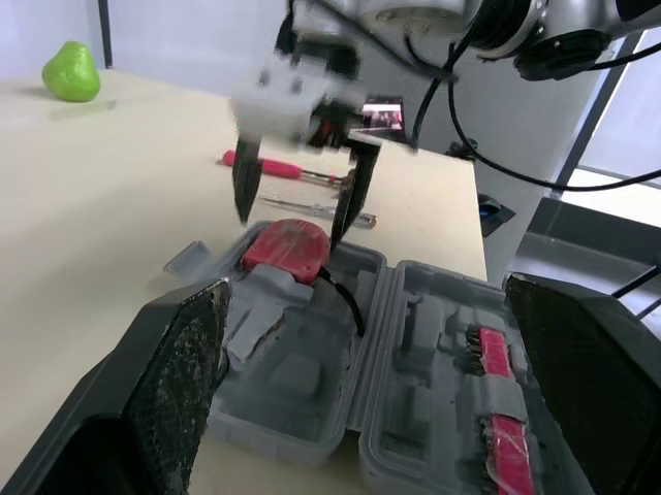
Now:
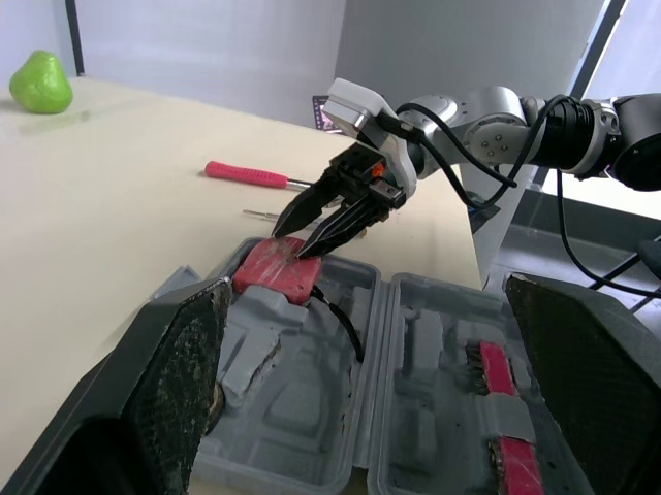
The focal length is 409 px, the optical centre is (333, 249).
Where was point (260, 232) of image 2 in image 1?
[272, 216]
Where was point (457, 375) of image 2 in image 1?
[455, 357]
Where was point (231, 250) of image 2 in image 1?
[242, 231]
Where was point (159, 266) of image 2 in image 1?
[174, 243]
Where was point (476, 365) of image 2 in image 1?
[475, 349]
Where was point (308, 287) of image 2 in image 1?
[315, 268]
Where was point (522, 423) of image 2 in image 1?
[515, 403]
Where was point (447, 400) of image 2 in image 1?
[443, 379]
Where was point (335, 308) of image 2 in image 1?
[340, 288]
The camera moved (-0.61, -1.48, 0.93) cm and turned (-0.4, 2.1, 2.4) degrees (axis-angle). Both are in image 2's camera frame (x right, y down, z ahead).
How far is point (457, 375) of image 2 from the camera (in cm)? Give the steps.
In image 1: (455, 357)
Lens distortion: small
Without the rotation = (455, 357) rotated by (0.4, -2.1, -2.4) degrees = (443, 348)
Shift in y = 348 - 375 = -27 px
Pixels from centre = 348 - 249 = 99 px
Depth = (focal length * move down - pixels from centre * move ahead) / shift = (409 * (-1.48) - 99 * 0.93) / (-27) = (-605.32 - 92.07) / (-27) = -697.39 / (-27) = 25.8 cm
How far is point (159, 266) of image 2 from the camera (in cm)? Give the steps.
In image 1: (174, 243)
Lens distortion: small
Without the rotation = (174, 243) rotated by (0.4, -2.1, -2.4) degrees = (156, 247)
Shift in y = 247 - 266 = -19 px
Pixels from centre = 247 - 249 = -2 px
Depth = (focal length * move down - pixels from centre * move ahead) / shift = (409 * (-1.48) - (-2) * 0.93) / (-19) = (-605.32 - (-1.86)) / (-19) = -603.46 / (-19) = 31.8 cm
